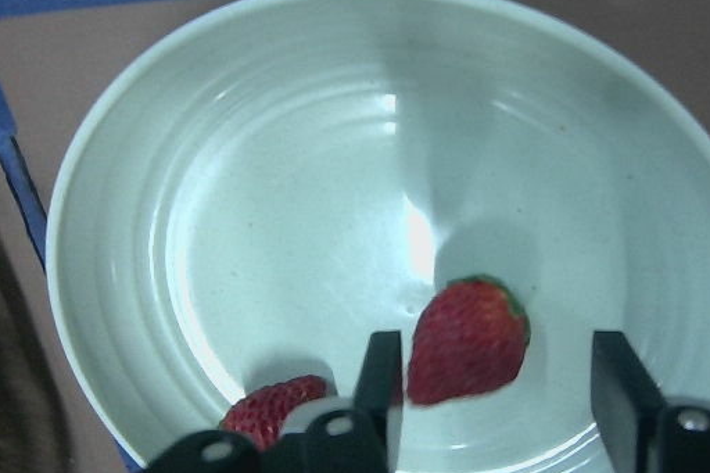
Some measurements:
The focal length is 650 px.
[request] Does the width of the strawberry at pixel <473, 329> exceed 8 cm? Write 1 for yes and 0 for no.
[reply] 0
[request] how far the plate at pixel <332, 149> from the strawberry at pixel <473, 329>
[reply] 6.3 cm
